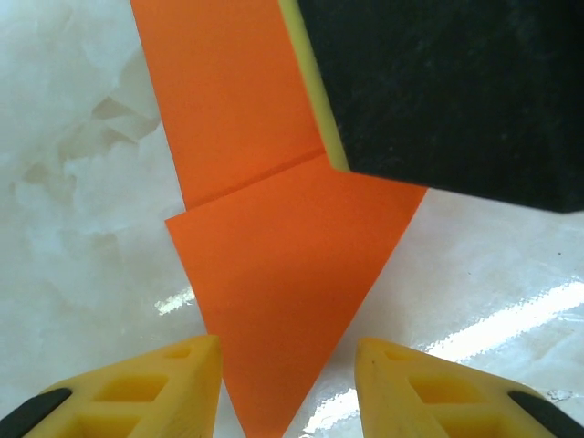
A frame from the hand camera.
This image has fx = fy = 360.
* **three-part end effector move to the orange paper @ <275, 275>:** 0.2 inches left, then 0.1 inches up, then 1.2 inches forward
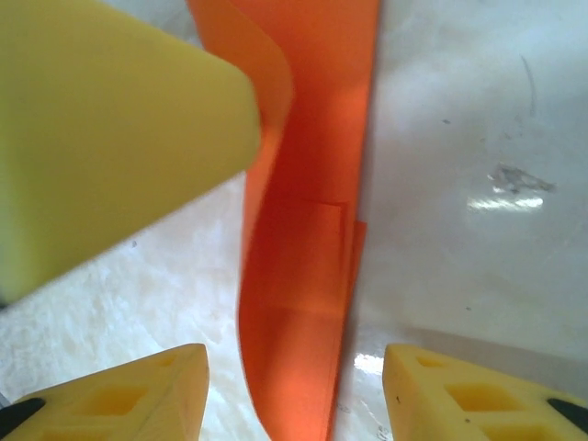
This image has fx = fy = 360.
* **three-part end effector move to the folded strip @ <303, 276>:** 0.1 inches right, then 0.2 inches up, then 1.3 inches forward
